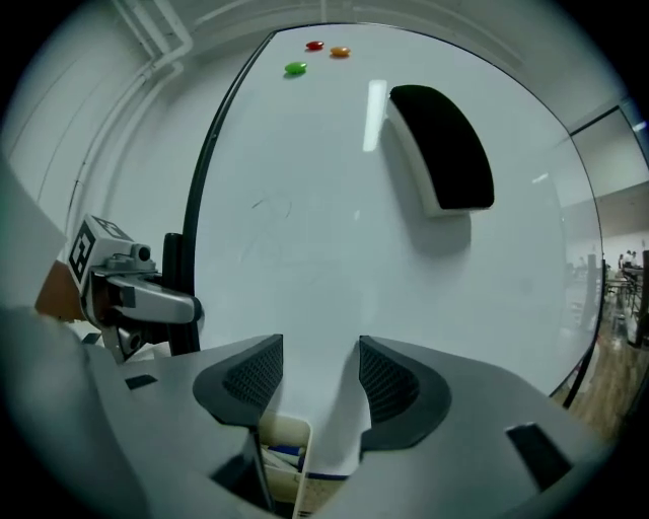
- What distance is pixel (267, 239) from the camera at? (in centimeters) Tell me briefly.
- 10.8 centimetres or so.
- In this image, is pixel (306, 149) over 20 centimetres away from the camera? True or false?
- false
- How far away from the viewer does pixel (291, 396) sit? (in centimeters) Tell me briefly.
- I'd estimate 10.1 centimetres.
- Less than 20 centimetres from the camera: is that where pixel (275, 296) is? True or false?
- true
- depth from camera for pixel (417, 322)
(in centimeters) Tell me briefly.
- 9.9 centimetres.
